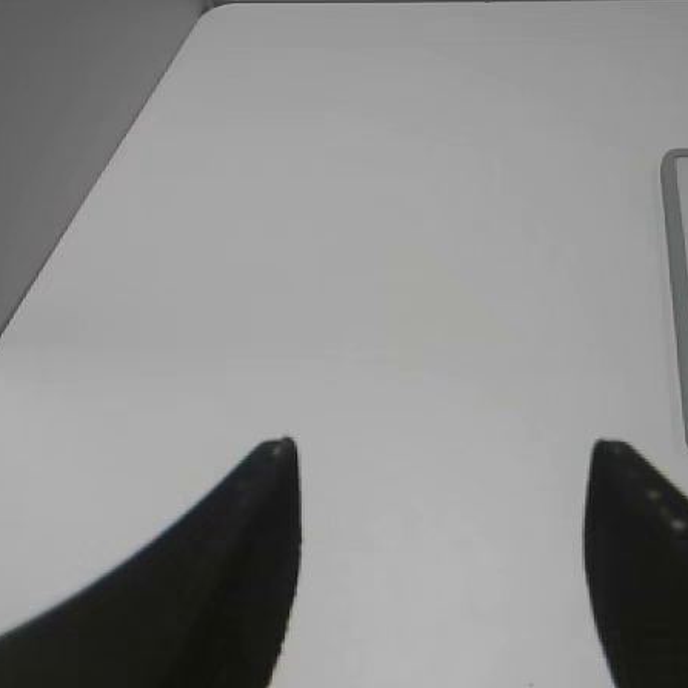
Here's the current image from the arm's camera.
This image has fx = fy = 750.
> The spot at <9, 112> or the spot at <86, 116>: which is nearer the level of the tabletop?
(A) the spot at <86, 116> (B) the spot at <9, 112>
A
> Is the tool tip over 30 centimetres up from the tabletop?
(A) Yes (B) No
B
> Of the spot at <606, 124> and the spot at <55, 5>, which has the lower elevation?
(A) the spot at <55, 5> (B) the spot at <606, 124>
B
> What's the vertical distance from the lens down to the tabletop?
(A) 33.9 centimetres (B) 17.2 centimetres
A
